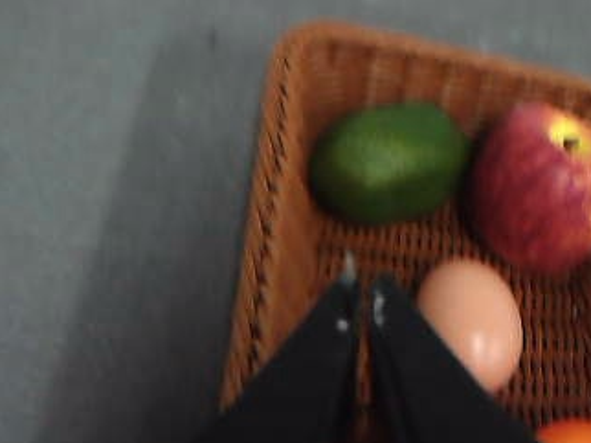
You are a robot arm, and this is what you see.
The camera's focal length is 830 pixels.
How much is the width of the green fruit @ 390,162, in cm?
5.1 centimeters
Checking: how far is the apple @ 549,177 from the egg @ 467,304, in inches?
2.6 inches
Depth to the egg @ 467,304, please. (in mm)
335 millimeters
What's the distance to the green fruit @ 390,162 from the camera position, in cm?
36.3 centimeters
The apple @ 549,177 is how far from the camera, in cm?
36.1 centimeters
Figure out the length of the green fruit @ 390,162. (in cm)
7.5 centimeters
